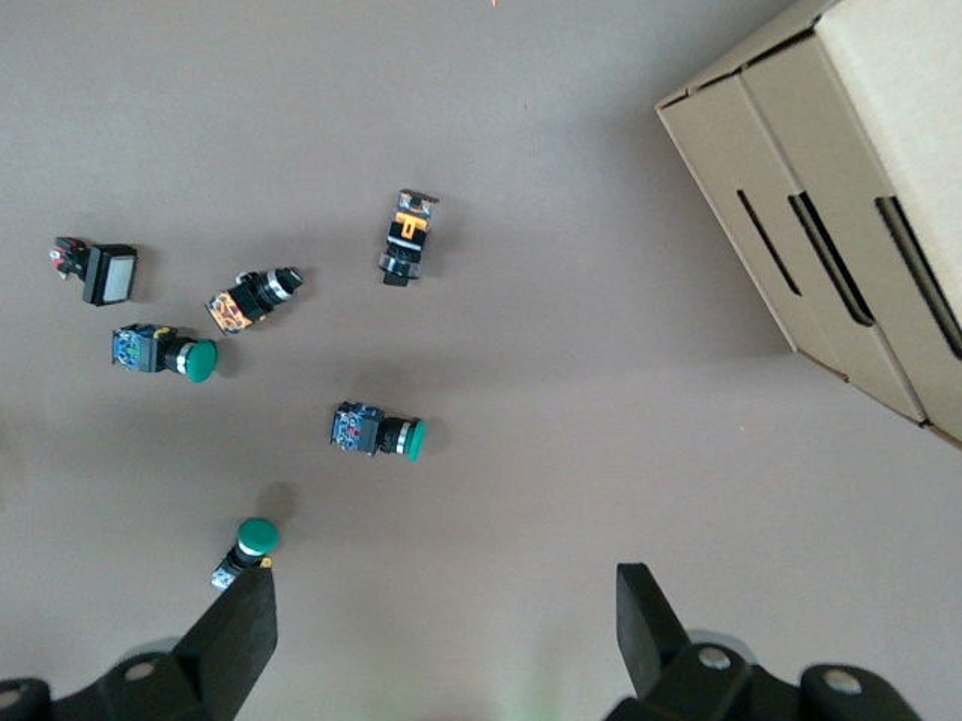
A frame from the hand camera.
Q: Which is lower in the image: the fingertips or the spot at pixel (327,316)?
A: In the image, the fingertips appear lower than the spot at pixel (327,316).
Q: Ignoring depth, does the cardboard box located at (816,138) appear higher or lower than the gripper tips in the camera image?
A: The cardboard box located at (816,138) is higher in the camera image.
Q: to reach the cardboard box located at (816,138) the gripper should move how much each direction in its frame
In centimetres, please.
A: That's 16.0 cm to the right, 14.8 cm up and 11.0 cm forward.
